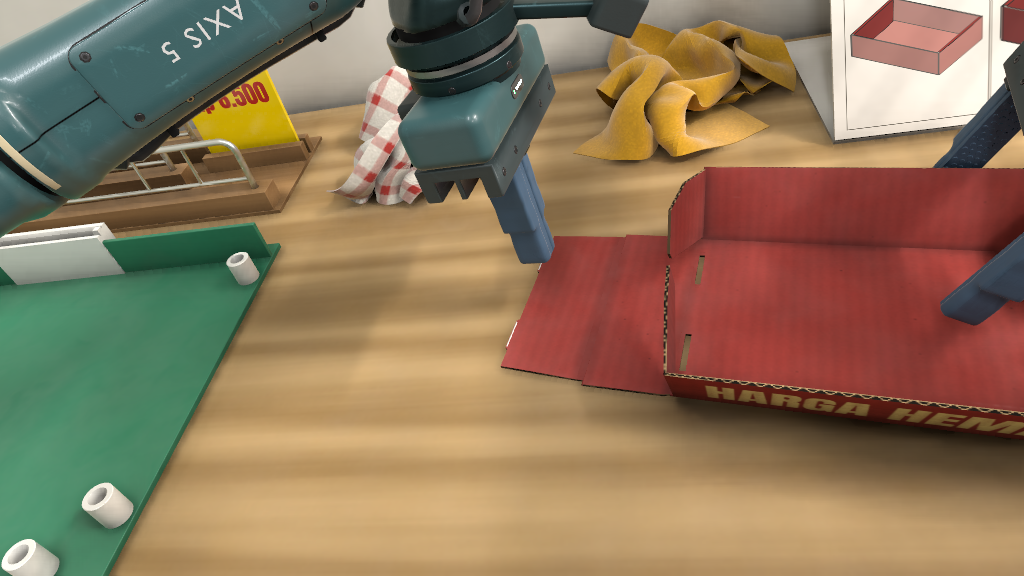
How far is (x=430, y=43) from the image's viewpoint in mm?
321

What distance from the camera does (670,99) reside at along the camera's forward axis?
0.564 metres

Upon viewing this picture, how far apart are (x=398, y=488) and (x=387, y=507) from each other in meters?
0.012

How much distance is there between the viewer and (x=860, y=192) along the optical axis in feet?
1.427

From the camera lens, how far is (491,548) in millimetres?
341

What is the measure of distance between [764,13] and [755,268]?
14.27 inches

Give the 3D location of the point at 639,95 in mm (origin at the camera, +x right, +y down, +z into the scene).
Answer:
(106, -161, 559)

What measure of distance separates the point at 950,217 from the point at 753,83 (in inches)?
9.70

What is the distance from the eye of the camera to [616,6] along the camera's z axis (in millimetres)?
324

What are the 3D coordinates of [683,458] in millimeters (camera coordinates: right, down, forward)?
(91, 91, 357)

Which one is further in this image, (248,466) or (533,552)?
(248,466)

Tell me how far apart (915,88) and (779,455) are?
337 millimetres

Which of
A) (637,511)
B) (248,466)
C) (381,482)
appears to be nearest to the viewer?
(637,511)

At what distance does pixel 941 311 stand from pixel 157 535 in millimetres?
475

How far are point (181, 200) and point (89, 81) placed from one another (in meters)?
0.388

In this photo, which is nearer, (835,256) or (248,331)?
(835,256)

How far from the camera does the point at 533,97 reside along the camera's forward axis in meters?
0.385

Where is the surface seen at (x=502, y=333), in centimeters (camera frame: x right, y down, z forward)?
(-0.6, 3.1, 45.3)

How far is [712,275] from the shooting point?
0.451 meters

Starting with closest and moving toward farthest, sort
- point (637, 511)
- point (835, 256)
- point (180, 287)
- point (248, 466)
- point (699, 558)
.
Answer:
point (699, 558)
point (637, 511)
point (248, 466)
point (835, 256)
point (180, 287)

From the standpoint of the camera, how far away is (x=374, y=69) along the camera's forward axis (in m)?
0.754

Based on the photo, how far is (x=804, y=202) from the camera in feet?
1.472

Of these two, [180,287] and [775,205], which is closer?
[775,205]
